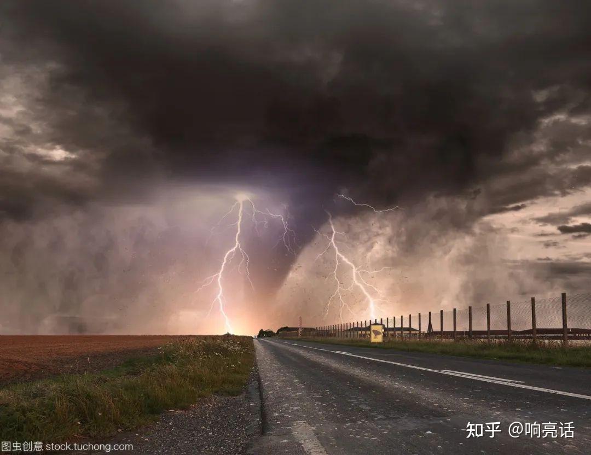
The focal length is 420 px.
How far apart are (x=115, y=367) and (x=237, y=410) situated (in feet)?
42.3

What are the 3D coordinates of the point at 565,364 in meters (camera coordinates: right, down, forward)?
(7.60, 3.86, 11.90)

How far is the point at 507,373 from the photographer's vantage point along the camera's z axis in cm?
934

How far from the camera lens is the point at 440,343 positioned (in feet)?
79.3

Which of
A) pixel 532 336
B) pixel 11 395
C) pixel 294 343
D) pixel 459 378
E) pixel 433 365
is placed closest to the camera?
pixel 11 395

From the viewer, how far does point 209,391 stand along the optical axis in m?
7.54

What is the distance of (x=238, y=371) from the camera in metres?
11.3

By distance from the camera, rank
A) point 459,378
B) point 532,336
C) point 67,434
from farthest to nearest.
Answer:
point 532,336
point 459,378
point 67,434

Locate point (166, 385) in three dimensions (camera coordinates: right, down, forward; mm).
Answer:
(-2163, 2639, 7062)

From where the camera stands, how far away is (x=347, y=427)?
4555 mm

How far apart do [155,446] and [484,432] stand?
3267mm

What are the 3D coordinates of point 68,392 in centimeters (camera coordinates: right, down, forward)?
(-307, 223, 570)

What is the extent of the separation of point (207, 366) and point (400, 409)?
6.41m

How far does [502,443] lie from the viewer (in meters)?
3.71

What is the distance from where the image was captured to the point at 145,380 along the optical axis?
743 cm

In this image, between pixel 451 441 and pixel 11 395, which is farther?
pixel 11 395

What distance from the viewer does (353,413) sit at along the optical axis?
17.3 ft

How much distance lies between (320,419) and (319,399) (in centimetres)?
148

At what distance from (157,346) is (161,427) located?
30372 mm

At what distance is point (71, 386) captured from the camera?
5930 millimetres

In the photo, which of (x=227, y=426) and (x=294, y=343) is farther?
(x=294, y=343)

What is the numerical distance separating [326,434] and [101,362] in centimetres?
1960
